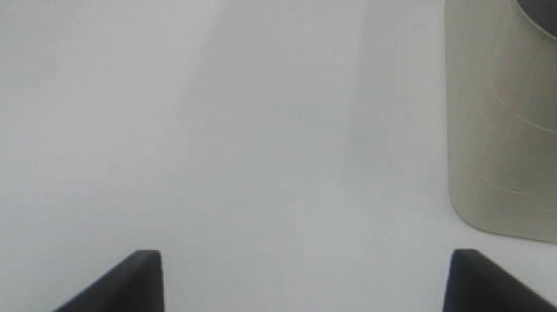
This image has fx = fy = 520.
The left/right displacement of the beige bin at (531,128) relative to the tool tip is 13.6 cm right.
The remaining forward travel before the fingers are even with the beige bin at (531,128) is 18.4 cm.
